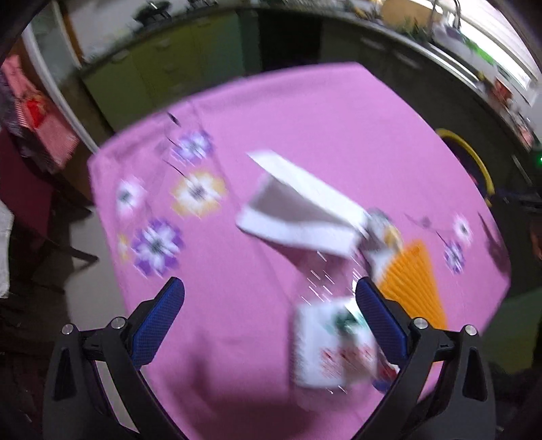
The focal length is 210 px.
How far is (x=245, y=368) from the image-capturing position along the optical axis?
16.5 centimetres

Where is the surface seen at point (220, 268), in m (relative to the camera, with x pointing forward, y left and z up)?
(0.209, 0.050, -0.048)

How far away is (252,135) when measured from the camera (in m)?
0.286

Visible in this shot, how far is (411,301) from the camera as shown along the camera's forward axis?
12.4 cm

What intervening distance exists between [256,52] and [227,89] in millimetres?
1433

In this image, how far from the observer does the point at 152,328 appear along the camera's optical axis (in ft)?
0.226

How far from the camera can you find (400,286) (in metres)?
0.130

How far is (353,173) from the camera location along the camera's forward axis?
255 mm

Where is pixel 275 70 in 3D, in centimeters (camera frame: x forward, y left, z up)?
(124.3, -4.3, 111.3)

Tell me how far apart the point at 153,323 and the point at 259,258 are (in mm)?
147

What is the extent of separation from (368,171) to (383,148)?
0.065m

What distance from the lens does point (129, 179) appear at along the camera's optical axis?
0.265 meters

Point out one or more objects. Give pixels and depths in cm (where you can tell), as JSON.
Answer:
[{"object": "folded white napkin", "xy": [298, 210]}, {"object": "desk", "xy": [305, 112], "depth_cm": 30.7}, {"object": "white printed packet", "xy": [332, 345]}, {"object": "snack wrapper", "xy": [383, 234], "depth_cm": 17.7}]

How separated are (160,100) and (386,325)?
1.866 metres

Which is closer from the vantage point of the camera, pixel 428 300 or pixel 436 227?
pixel 428 300

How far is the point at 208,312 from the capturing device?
190 mm

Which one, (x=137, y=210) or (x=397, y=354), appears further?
(x=137, y=210)

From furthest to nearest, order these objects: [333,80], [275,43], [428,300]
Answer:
[275,43]
[333,80]
[428,300]
